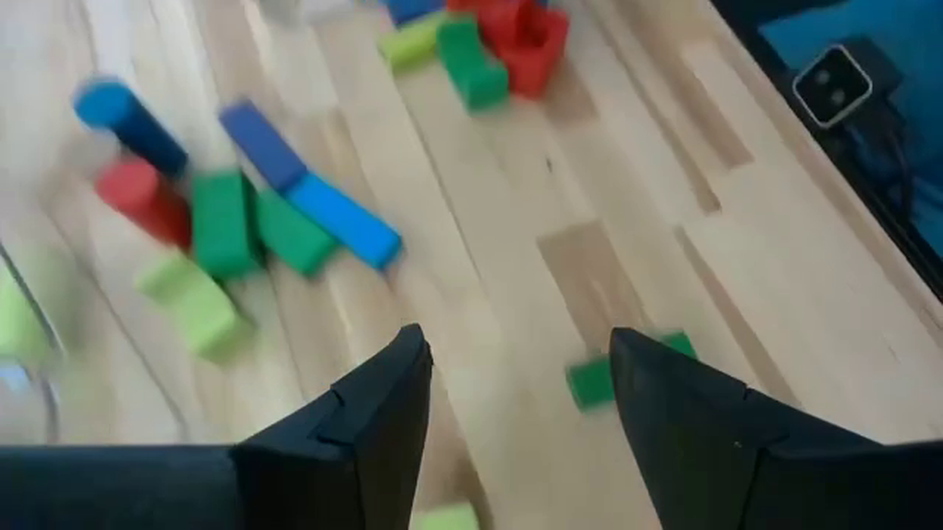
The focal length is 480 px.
Where should a robot be, left or right of the blue bar block at (109, 108), to push it away from the side edge of the picture it's nearest?
Left
Is the green block at (296, 240)'s center x pixel coordinate greater than the blue bar block at (109, 108)'s?
Yes
